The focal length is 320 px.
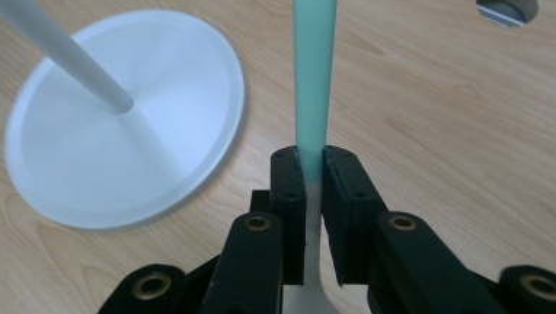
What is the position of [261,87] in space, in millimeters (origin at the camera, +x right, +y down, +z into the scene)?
(-14, -59, 271)

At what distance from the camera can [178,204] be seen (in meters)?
0.236

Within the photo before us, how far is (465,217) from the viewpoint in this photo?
21.4 cm

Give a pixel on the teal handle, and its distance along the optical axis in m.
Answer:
[315,58], 0.081 m

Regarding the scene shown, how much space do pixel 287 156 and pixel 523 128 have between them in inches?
8.97

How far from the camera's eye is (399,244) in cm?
6.2

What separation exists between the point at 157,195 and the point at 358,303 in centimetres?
15.9

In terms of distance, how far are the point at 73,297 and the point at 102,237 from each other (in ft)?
0.141

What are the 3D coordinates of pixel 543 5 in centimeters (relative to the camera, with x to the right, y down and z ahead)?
(23.2, -13.3, 26.8)

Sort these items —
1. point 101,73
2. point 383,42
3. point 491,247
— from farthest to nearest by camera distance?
1. point 383,42
2. point 101,73
3. point 491,247

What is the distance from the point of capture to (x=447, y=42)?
0.872 ft

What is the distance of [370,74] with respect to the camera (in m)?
0.264

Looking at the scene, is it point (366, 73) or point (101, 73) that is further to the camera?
point (366, 73)

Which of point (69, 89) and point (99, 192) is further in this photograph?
point (69, 89)

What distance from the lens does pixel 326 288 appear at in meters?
0.210

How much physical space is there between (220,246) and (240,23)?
0.670 feet

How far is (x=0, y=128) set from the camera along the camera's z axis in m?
0.286

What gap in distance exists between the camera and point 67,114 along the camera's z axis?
10.68 inches
